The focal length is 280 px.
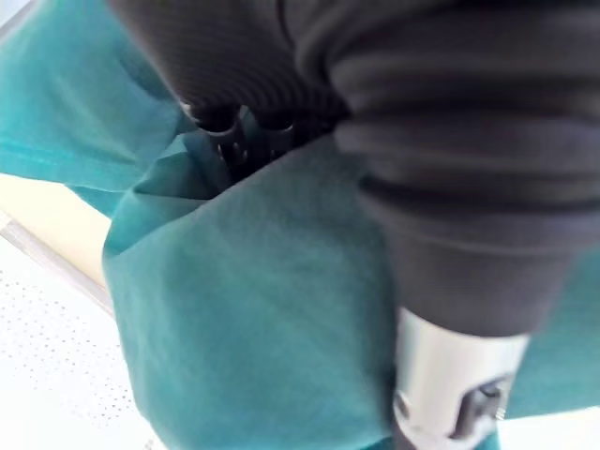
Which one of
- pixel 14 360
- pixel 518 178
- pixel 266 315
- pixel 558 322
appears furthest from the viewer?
pixel 14 360

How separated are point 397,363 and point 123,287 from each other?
0.396 feet

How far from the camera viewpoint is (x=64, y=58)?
0.138 metres

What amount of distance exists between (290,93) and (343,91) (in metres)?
0.026

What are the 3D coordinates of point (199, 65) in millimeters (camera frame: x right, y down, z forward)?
(-33, -51, 85)

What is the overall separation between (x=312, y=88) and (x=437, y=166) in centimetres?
4.4

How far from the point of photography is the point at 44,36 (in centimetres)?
13.3

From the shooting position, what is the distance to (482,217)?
0.062 meters

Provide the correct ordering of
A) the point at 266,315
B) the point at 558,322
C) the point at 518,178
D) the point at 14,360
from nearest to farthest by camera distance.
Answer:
the point at 518,178
the point at 558,322
the point at 266,315
the point at 14,360

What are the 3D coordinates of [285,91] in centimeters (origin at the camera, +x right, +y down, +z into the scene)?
(-0.7, -4.5, 8.8)

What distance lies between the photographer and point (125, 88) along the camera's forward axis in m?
0.148

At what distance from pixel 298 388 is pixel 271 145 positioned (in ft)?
0.340

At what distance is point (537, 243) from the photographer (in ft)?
0.201

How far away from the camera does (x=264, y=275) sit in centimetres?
12.5

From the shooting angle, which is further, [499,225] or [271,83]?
[271,83]

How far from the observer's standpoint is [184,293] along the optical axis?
0.401 ft

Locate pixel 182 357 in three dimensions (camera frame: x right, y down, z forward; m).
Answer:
(-0.049, 0.048, 0.111)

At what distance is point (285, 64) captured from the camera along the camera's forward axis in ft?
0.256

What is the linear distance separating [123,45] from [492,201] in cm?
17.6

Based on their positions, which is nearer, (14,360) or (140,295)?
(140,295)

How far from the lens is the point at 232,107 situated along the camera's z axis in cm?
10.2

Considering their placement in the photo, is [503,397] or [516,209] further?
[503,397]

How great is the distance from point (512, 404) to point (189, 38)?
0.547ft
